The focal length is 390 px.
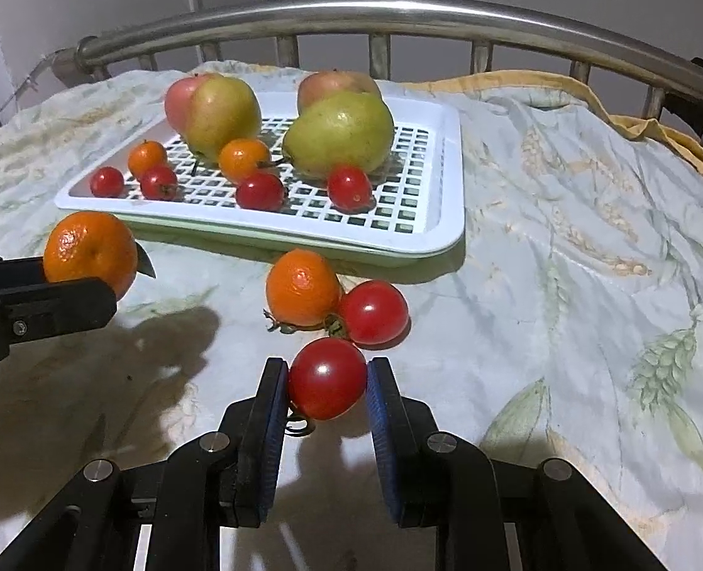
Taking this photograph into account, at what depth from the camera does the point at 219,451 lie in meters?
0.075

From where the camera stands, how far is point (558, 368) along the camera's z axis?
0.174 meters

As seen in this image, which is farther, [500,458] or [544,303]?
[544,303]

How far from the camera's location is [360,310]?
181 mm

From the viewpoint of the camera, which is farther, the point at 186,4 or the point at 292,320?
the point at 186,4

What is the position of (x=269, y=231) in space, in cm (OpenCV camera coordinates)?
(-4.5, -3.0, 20.7)

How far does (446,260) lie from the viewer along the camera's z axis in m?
0.232

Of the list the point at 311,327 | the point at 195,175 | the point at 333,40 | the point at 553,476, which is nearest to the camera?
the point at 553,476

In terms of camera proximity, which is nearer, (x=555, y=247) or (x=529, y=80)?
(x=555, y=247)

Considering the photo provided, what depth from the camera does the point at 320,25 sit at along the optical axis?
449 millimetres

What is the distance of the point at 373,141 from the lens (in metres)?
0.252

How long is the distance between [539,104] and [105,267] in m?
0.507

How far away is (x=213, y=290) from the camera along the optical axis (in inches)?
8.57

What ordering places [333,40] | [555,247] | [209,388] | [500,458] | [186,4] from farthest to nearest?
[333,40]
[186,4]
[555,247]
[209,388]
[500,458]

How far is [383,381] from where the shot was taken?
0.108m

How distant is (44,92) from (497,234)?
0.885 meters

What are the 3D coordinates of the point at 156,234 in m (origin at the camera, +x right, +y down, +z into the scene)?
(-0.140, -0.036, 0.251)

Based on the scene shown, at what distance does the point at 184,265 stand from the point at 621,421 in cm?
26.7

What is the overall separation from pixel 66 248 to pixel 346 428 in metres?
0.134

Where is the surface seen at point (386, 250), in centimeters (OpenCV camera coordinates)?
(1.8, -1.8, 19.6)

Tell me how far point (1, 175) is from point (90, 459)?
453mm

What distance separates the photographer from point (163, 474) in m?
0.065

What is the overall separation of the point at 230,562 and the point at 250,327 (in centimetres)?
12.0
